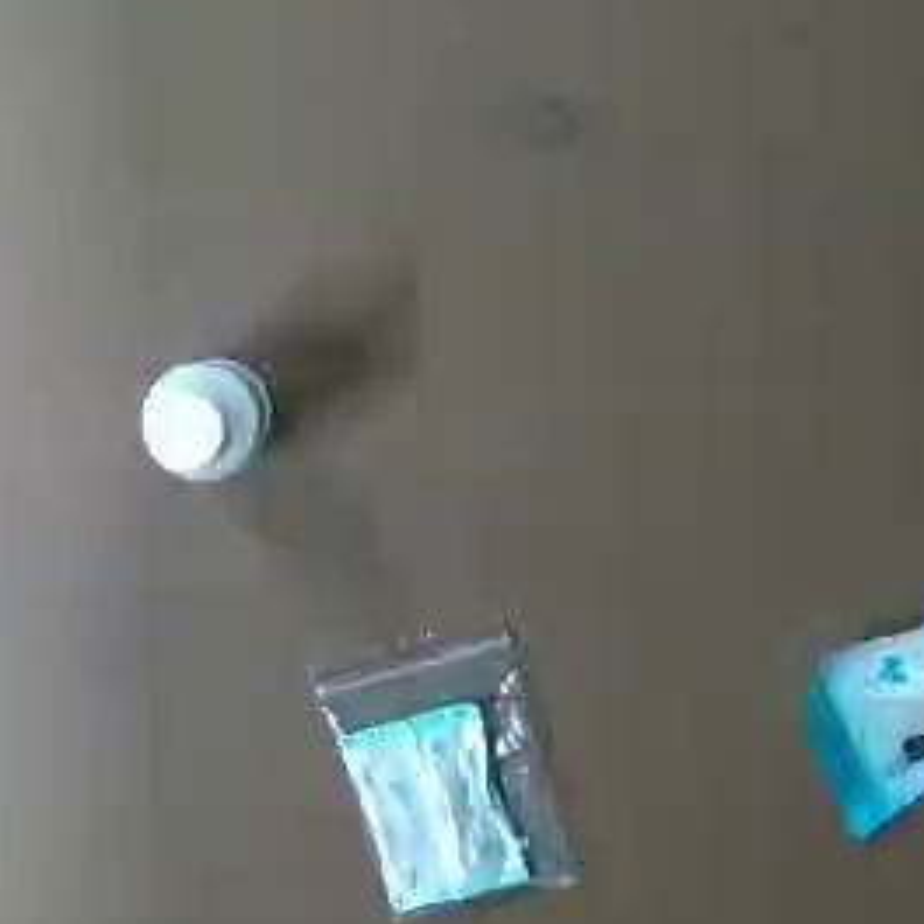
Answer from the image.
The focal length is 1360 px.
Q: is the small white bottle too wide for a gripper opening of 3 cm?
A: yes
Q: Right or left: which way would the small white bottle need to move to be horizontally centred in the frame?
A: right
